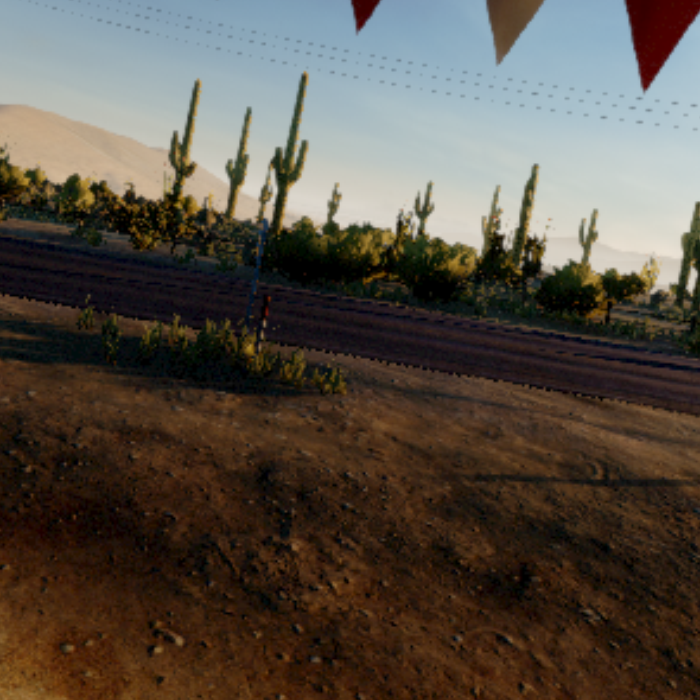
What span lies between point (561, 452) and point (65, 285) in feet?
27.1

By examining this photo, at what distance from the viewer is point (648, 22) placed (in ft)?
8.46

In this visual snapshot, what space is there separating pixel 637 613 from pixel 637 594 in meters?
0.28

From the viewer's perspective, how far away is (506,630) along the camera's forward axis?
472cm

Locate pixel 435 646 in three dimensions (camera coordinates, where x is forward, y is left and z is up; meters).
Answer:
(4.36, -0.43, -1.53)

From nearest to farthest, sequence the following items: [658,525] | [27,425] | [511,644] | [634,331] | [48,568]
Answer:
[48,568] → [511,644] → [27,425] → [658,525] → [634,331]

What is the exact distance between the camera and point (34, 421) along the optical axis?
241 inches

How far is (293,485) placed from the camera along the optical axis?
5.99m

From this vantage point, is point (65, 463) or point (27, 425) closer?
point (65, 463)

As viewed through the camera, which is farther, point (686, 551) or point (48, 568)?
point (686, 551)

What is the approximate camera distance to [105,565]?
432 cm

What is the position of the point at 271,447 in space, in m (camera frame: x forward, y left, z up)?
(6.70, 0.70, -0.80)

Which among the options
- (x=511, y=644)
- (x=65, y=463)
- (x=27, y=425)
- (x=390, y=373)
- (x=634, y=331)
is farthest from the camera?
(x=634, y=331)

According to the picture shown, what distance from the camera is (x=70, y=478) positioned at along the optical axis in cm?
528

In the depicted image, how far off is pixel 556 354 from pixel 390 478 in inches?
390

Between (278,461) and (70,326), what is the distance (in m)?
4.61

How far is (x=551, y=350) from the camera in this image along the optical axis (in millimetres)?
16380

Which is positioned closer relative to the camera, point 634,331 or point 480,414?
point 480,414

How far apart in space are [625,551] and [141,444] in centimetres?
376

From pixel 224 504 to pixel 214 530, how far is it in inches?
17.1

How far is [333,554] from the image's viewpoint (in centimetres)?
507

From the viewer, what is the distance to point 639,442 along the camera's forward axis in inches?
374

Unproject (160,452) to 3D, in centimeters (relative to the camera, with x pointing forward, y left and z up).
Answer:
(603, 151, -77)
